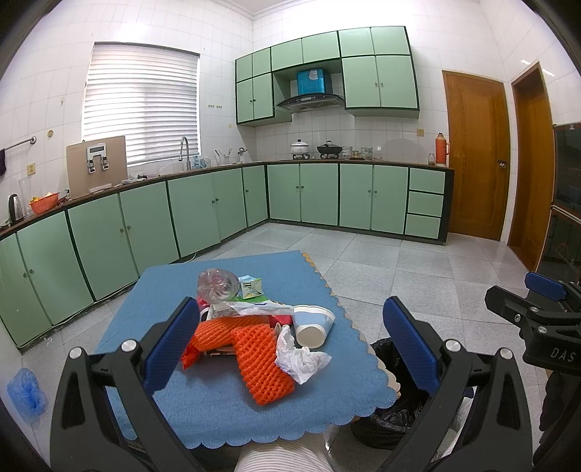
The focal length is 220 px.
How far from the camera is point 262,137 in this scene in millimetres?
3168

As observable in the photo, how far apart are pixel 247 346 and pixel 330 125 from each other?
2.89m

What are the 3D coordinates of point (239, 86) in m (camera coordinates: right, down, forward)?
(-0.743, -2.132, 2.560)

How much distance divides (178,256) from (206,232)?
14.67 inches

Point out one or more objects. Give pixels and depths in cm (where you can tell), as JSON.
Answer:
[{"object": "blue cloth", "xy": [218, 410], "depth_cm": 23.5}, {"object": "blue bag", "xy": [25, 390]}, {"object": "small green carton", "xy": [251, 289], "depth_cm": 44.8}, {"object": "plastic wrapper", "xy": [254, 309], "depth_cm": 32.2}, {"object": "crumpled white tissue", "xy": [301, 358], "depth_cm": 29.4}, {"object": "clear plastic bottle", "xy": [218, 285]}]

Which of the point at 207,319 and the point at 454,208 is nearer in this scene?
the point at 207,319

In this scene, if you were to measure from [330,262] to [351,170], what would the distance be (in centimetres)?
102.2

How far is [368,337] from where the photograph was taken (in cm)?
98.3

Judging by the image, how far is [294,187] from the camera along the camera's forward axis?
2582 mm

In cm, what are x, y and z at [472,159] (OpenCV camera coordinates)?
(213.7, -92.9, 186.8)

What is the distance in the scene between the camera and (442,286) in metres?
1.30

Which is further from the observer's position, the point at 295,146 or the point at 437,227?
the point at 295,146

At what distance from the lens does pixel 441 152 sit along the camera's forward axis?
174.3 centimetres

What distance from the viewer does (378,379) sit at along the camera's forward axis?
279mm

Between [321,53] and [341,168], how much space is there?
144.5cm

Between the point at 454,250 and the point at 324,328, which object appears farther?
the point at 454,250

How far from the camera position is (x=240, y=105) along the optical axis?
2.66m

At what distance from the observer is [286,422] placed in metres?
0.23
